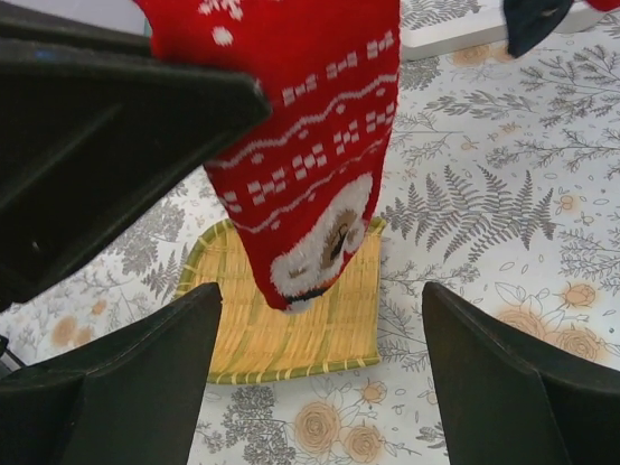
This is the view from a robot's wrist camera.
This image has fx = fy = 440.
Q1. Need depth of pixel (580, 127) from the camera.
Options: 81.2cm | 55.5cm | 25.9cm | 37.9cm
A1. 37.9cm

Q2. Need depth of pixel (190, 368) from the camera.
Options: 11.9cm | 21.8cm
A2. 11.9cm

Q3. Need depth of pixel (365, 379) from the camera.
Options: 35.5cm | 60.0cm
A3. 35.5cm

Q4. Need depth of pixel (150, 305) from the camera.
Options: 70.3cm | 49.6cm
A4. 49.6cm

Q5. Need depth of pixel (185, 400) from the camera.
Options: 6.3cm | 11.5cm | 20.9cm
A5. 11.5cm

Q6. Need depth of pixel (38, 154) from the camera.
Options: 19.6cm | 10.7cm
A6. 10.7cm

